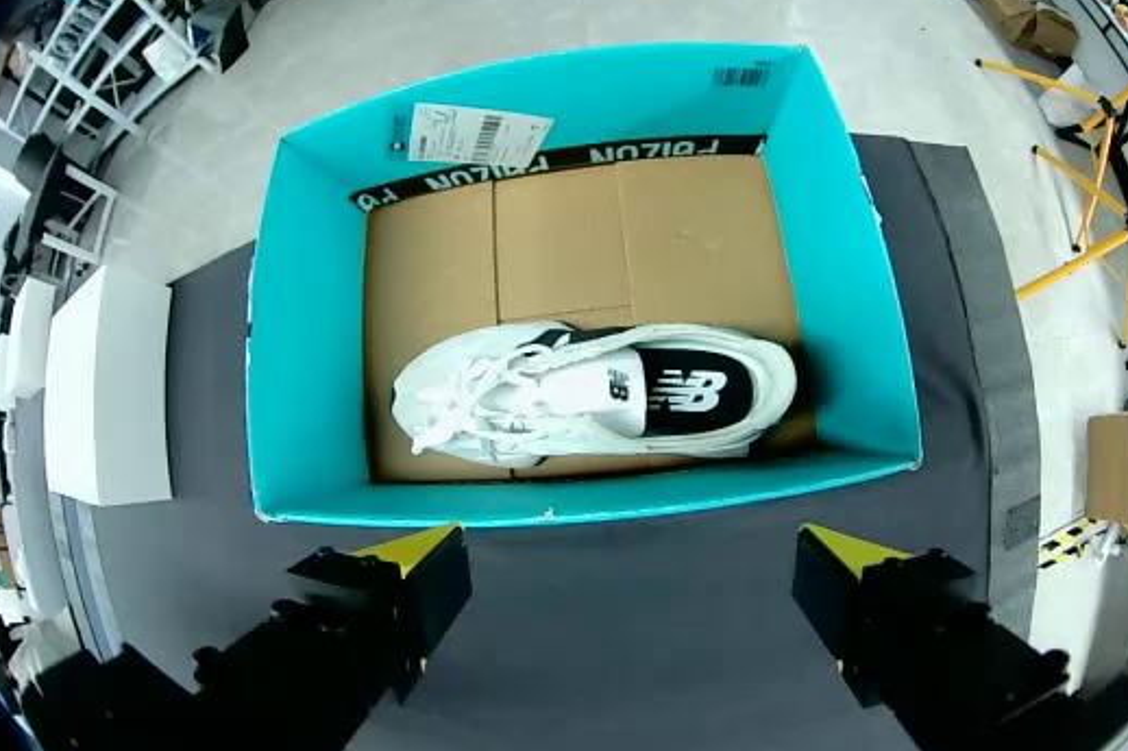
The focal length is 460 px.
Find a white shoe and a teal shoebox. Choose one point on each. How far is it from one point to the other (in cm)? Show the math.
White shoe: at (510, 395), depth ≈ 28.8 cm
Teal shoebox: at (647, 101), depth ≈ 30.6 cm
Gap across the image ≈ 23.7 cm
Depth gap = 30.6 − 28.8 = 1.8 cm
Straight-line distance = √(gap across the image² + depth gap²) = √(23.7² + 1.8²) = 23.8 cm
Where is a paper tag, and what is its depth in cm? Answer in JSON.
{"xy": [449, 133], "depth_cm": 30.5}
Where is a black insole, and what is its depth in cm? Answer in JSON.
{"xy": [695, 386], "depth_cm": 31.8}
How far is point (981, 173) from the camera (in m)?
1.238
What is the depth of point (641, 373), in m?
0.286
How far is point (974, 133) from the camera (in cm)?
126.6
